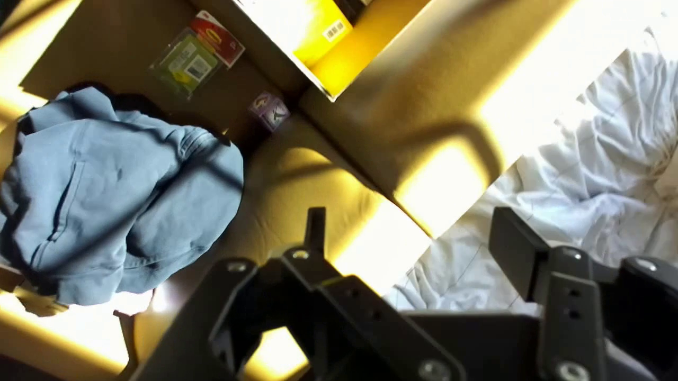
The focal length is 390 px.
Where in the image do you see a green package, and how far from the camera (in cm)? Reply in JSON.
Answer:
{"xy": [188, 65], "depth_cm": 81.5}

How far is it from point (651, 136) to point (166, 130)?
108.5 centimetres

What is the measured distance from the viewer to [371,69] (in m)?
0.73

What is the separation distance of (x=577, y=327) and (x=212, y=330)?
8.1cm

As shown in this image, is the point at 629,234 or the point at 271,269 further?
the point at 629,234

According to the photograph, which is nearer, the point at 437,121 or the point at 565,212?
the point at 437,121

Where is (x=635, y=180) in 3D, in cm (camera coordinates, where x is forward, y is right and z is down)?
(94.6, 71.5, -2.8)

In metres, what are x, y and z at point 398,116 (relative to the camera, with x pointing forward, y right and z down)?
(0.671, 0.097, -0.131)

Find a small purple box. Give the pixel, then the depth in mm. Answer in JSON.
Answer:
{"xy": [268, 110], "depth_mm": 899}

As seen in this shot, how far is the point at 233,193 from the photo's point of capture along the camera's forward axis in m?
0.78

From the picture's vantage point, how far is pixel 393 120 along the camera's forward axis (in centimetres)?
67.4

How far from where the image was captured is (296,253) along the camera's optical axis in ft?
0.41

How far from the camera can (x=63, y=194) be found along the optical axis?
0.66 metres

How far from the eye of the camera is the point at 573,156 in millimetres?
886

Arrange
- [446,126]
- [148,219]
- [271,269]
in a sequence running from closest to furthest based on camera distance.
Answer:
[271,269] → [446,126] → [148,219]

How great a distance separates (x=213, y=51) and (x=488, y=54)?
0.56m

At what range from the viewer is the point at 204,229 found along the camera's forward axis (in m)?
0.73

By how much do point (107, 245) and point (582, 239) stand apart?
3.437 feet

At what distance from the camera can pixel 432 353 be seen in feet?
0.24

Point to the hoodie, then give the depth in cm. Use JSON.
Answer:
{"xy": [117, 196], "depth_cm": 68.5}
